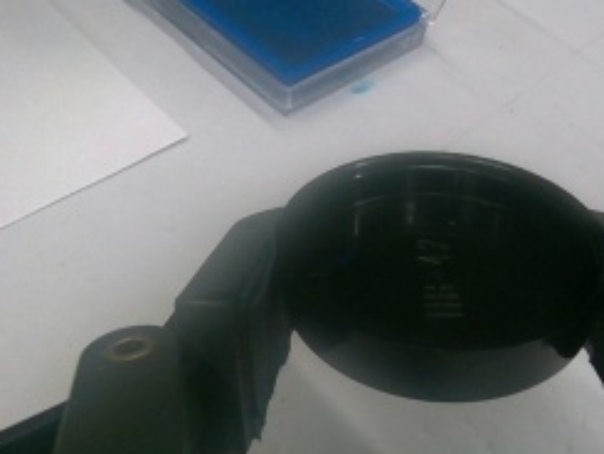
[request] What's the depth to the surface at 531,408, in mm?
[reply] The surface at 531,408 sits about 147mm away.
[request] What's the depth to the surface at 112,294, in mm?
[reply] The surface at 112,294 sits about 163mm away.
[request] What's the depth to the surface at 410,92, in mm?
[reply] The surface at 410,92 sits about 228mm away.
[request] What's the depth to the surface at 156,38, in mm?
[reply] The surface at 156,38 sits about 234mm away.
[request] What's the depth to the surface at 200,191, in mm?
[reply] The surface at 200,191 sits about 187mm away.
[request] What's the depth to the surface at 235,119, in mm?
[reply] The surface at 235,119 sits about 209mm away.
